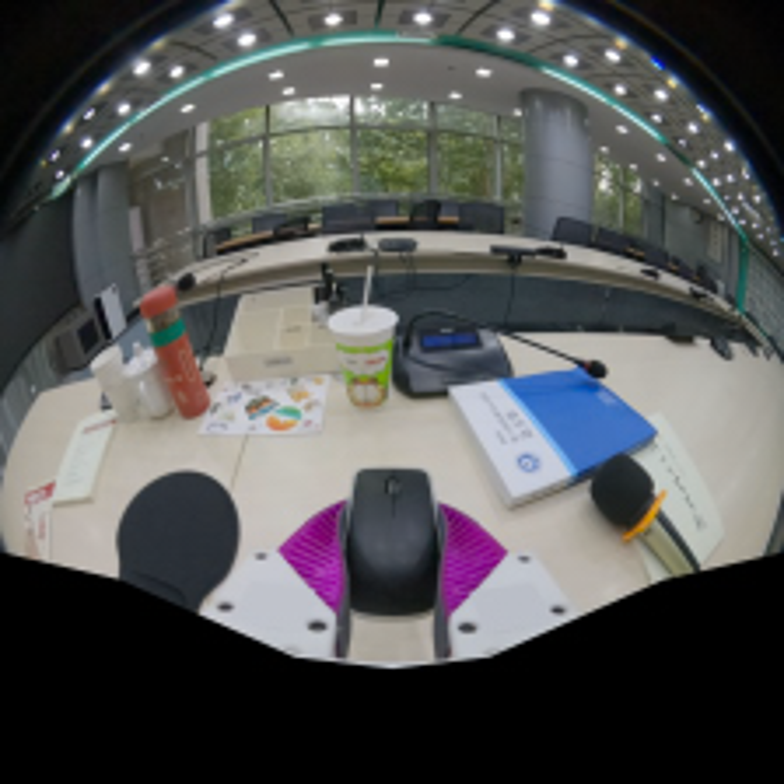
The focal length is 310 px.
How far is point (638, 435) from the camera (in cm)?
33.4
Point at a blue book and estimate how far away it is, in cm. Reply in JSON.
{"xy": [544, 435], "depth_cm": 36.3}
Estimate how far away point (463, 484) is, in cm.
34.3
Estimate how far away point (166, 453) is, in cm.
37.6
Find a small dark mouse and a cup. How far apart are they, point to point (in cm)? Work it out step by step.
Small dark mouse: at (376, 533), depth ~ 12.0 cm
Cup: at (362, 348), depth ~ 38.0 cm
Difference in the image plane ~ 11.8 cm
Depth difference = 38.0 - 12.0 = 26.0 cm
Total distance = sqrt(difference in the image plane**2 + depth difference**2) = sqrt(11.8**2 + 26.0**2) = 28.6 cm
